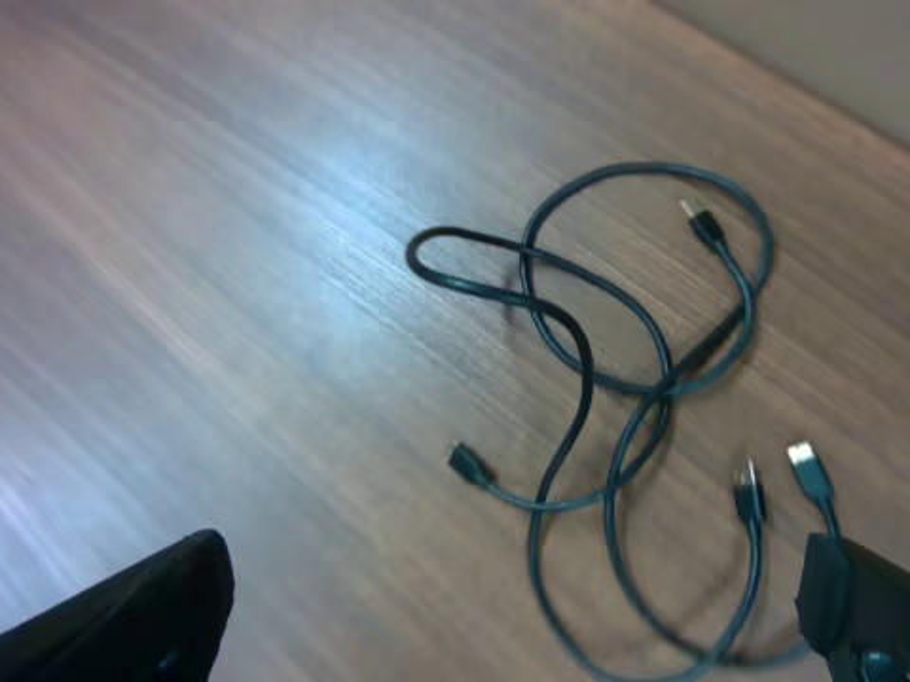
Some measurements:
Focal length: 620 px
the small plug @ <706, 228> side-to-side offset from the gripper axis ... right 106 millimetres
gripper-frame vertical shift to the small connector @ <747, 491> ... down 143 millimetres
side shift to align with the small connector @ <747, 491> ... right 121 millimetres
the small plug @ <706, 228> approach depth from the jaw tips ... 288 millimetres
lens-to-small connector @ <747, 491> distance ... 335 millimetres
